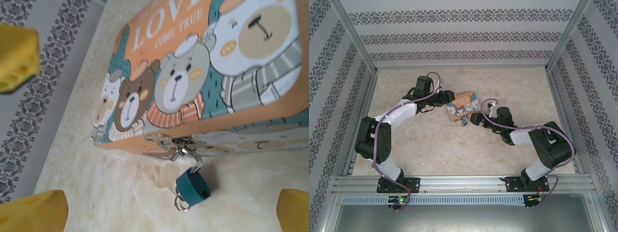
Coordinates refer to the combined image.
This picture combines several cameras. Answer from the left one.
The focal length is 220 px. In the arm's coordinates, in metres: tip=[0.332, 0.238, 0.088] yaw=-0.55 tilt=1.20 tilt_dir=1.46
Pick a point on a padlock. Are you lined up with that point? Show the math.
Padlock: at (192, 186)
Where the gripper would land if it went straight down: (262, 216)
Offset right in the image: about -0.035 m
Offset up in the image: about 0.021 m
Image right, in the arm's axes = (cos(yaw), sin(yaw)) = (cos(-0.55), sin(-0.55)) = (0.853, -0.523)
Image up, in the arm's axes = (-sin(yaw), cos(yaw)) = (0.523, 0.853)
Move = offset right * image right + offset up * image up = -0.035 * (0.853, -0.523) + 0.021 * (0.523, 0.853) = (-0.019, 0.036) m
Target = tip + move = (0.332, 0.238) + (-0.019, 0.036) = (0.313, 0.274) m
Length of the move = sqrt((-0.019)^2 + 0.036^2) = 0.041 m
Lined up (within 0.02 m)? 0.041 >= 0.02, so no
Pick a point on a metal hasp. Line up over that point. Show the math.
Metal hasp: at (177, 145)
Where the gripper would land if it went straight down: (262, 216)
Offset right in the image: about -0.024 m
Offset up in the image: about 0.041 m
Image right, in the arm's axes = (cos(yaw), sin(yaw)) = (cos(-0.55), sin(-0.55)) = (0.853, -0.523)
Image up, in the arm's axes = (-sin(yaw), cos(yaw)) = (0.523, 0.853)
Move = offset right * image right + offset up * image up = -0.024 * (0.853, -0.523) + 0.041 * (0.523, 0.853) = (0.001, 0.048) m
Target = tip + move = (0.332, 0.238) + (0.001, 0.048) = (0.333, 0.286) m
Length of the move = sqrt(0.001^2 + 0.048^2) = 0.048 m
Lined up already (within 0.02 m)? 0.048 >= 0.02, so no
